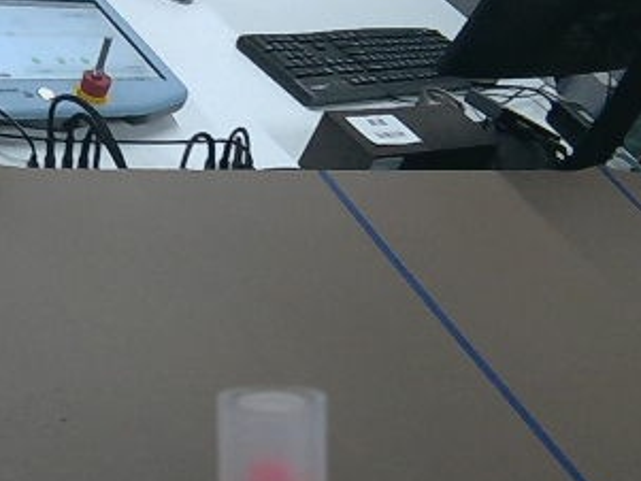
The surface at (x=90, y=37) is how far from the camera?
approximately 1.019 m
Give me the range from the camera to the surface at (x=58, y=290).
approximately 0.578 m
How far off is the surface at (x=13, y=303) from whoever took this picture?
approximately 0.553 m
